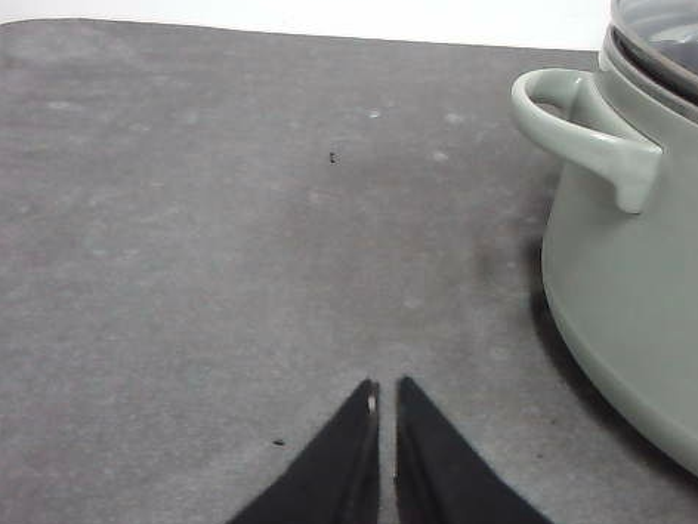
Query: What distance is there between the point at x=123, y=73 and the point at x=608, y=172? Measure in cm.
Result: Approx. 49.1 centimetres.
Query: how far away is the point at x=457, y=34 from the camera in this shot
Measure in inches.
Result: Approx. 28.0 inches.
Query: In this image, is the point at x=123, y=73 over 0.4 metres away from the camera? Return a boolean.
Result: True
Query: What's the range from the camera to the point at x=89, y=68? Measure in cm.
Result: Approx. 59.9 centimetres.
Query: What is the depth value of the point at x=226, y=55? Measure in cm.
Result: Approx. 64.6 centimetres.
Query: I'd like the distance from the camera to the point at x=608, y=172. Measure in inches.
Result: Approx. 8.5 inches.
